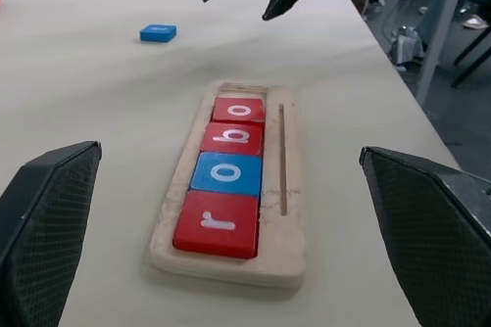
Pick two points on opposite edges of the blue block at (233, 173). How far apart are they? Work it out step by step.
True span ~ 3.2 cm
Edge pixels: (195, 170), (260, 176)
Span in pixels = sqrt((260 - 195)**2 + (176 - 170)**2) = 65 px
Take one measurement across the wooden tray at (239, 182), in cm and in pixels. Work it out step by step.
True span ~ 6.2 cm
Edge pixels: (173, 176), (301, 189)
Span in pixels = sqrt((301 - 173)**2 + (189 - 176)**2) = 129 px
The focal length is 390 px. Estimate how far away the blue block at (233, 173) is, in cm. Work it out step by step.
Depth = focal length * true span / span in pixels = 390 * 3.2 / 65 = 19.2 cm
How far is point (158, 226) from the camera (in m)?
0.160
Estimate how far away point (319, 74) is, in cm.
32.0
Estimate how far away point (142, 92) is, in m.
0.294
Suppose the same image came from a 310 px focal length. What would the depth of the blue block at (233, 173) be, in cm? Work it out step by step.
Depth = focal length * true span / span in pixels = 310 * 3.2 / 65 = 15.3 cm
